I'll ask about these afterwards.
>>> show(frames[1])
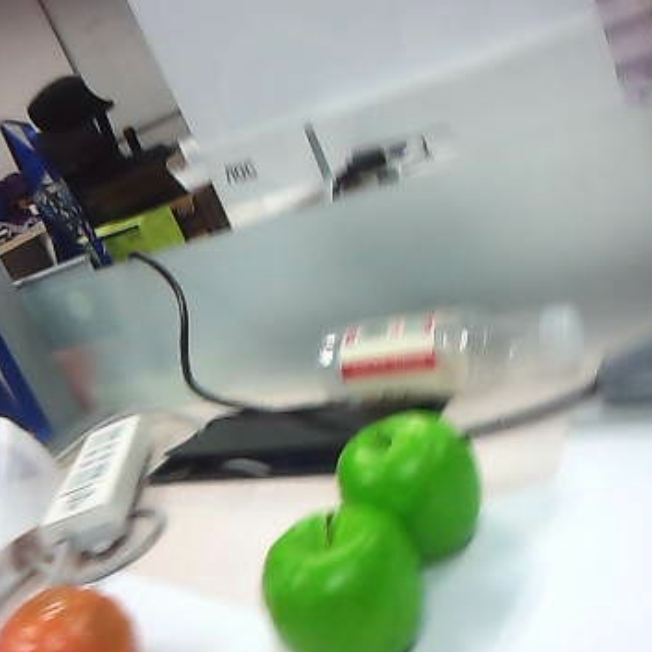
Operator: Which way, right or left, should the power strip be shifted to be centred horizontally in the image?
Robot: Right
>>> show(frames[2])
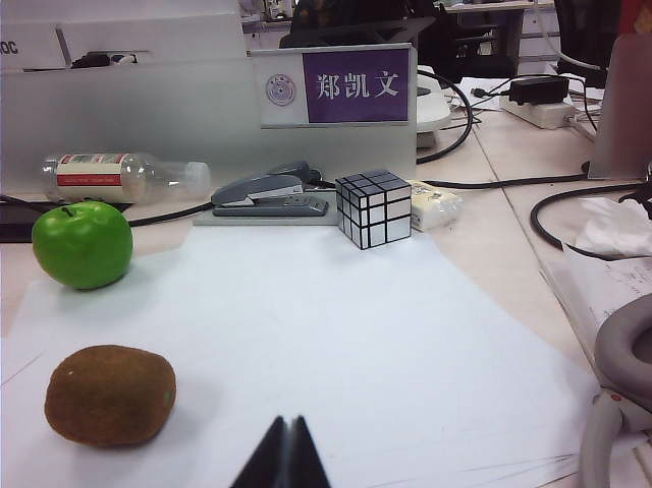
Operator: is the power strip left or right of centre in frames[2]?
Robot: Right
